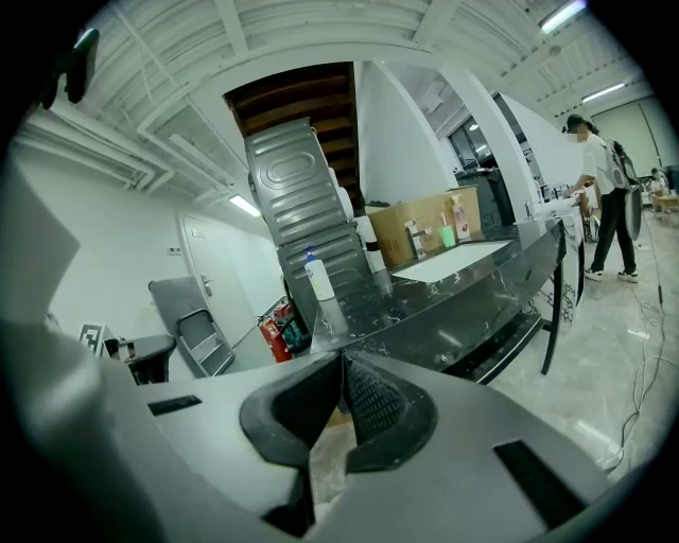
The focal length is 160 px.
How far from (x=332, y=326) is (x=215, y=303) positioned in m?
2.520

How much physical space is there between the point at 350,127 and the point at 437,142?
114.5cm

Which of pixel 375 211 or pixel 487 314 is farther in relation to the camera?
pixel 375 211

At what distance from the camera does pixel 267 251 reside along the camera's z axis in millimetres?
4774

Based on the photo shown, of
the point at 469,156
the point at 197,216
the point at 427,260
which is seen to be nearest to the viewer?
the point at 427,260

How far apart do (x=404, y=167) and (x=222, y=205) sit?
10.792 ft

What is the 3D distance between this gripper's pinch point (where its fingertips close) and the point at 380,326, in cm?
16.4

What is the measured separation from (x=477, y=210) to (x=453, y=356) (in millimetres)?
952

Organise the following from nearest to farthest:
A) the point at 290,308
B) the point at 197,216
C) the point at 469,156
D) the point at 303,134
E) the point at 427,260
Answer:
1. the point at 427,260
2. the point at 303,134
3. the point at 290,308
4. the point at 197,216
5. the point at 469,156

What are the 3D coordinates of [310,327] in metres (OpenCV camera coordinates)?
(-0.212, 0.360, 0.993)

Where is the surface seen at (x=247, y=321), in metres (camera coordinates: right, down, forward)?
(-1.761, 0.927, 2.628)

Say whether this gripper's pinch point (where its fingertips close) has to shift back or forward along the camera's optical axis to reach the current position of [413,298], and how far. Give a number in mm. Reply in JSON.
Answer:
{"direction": "forward", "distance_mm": 199}

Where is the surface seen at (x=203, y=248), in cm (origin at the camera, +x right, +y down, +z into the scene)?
(-221.1, -36.5, 204.0)

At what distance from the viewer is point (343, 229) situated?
0.961 metres

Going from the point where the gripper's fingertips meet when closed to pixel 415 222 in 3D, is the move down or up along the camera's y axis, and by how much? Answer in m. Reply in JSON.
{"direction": "up", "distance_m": 0.287}

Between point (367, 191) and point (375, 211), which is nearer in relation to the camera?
point (375, 211)

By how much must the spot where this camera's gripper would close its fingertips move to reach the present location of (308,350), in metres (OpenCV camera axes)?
(-0.318, 0.683, 1.278)

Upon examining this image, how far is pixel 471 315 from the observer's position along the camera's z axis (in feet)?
0.841

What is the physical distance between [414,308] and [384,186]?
1975 mm

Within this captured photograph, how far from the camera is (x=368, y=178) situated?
2.138 metres

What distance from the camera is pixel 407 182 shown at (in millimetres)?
1395

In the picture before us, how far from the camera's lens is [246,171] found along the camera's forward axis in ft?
6.626

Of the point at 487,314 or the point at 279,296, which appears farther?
the point at 279,296

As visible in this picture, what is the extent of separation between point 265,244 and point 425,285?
5.250 metres

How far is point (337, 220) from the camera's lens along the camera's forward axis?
0.951m

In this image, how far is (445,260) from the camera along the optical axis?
0.581 m

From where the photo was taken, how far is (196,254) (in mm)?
1869
